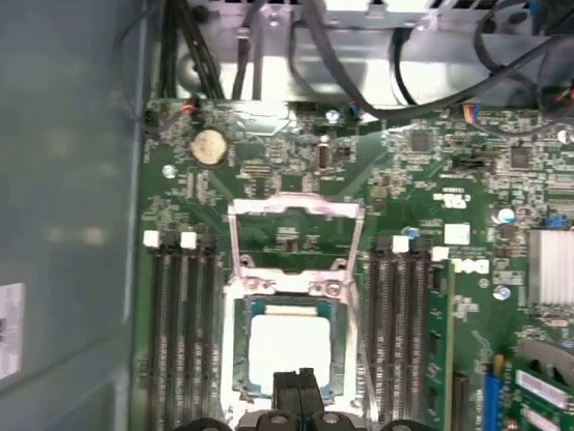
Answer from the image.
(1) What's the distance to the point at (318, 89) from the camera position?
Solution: about 258 millimeters
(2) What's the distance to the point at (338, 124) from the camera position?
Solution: about 244 millimeters
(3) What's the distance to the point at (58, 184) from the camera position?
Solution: about 155 millimeters
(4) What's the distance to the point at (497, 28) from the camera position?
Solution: about 264 millimeters
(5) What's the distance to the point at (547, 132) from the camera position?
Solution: about 244 millimeters
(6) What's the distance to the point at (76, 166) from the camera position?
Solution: about 168 millimeters
